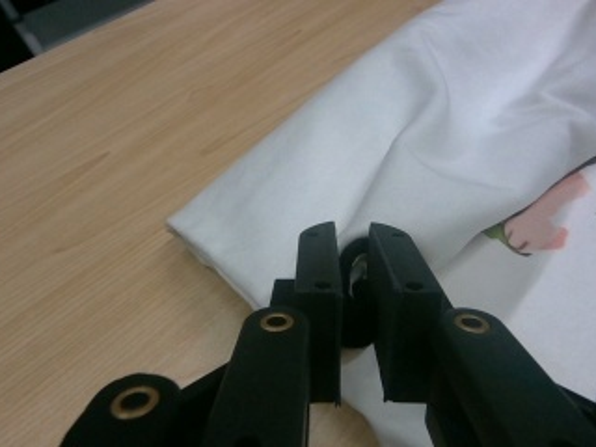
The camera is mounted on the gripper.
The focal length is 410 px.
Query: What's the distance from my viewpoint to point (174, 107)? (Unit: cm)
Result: Approx. 27.5 cm.
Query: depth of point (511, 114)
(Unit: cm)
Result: Approx. 17.9 cm.
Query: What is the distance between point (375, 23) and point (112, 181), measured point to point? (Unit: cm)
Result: Approx. 22.5 cm.
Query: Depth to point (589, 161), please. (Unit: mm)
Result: Approx. 183 mm.
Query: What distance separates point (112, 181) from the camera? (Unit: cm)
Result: Approx. 23.3 cm.
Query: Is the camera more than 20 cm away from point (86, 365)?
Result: Nope.
